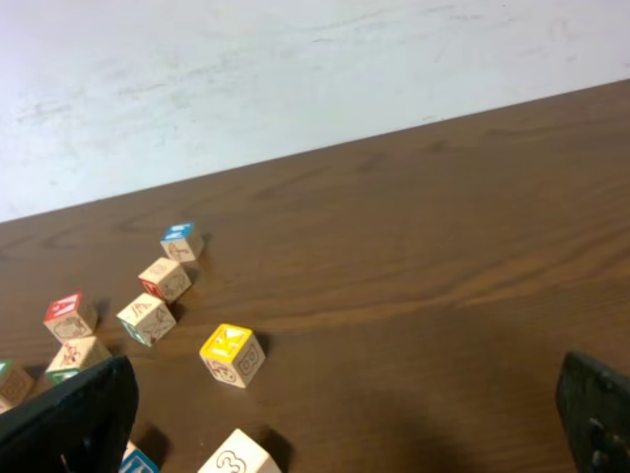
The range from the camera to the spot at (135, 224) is 56.4 cm.
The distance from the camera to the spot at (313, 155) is 59.0 cm.
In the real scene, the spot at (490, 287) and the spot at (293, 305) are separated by 15.9 cm, point to point.
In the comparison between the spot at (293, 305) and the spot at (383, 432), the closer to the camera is the spot at (383, 432).
